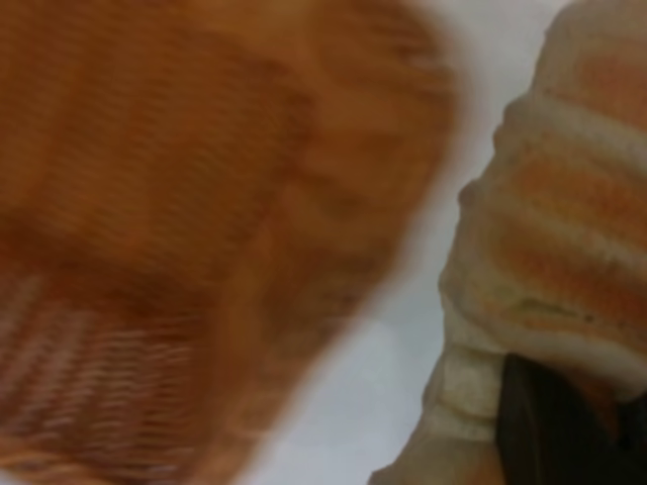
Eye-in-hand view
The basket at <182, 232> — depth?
27.4 centimeters or so.
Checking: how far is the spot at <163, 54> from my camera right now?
Around 25.4 centimeters.
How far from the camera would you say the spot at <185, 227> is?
That's 27.3 centimeters.
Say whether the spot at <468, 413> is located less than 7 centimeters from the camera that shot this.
No.
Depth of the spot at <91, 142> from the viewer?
The spot at <91, 142> sits about 26.5 centimeters away.
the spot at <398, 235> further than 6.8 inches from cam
Yes.
